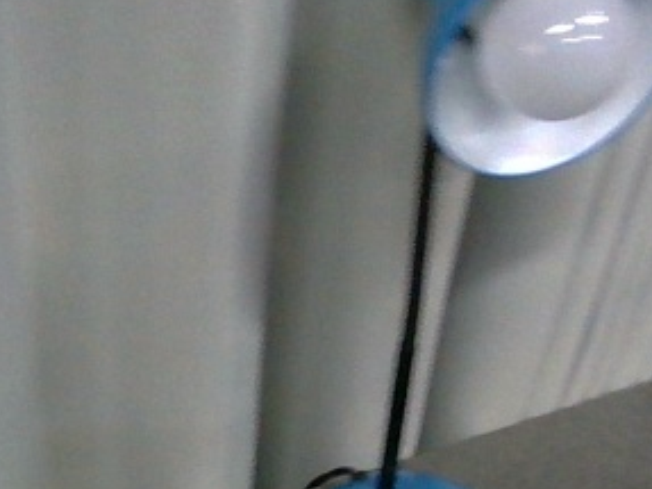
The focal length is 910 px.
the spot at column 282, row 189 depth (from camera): 50.8 cm
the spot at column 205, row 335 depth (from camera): 50.4 cm
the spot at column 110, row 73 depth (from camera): 42.1 cm
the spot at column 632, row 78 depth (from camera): 39.3 cm
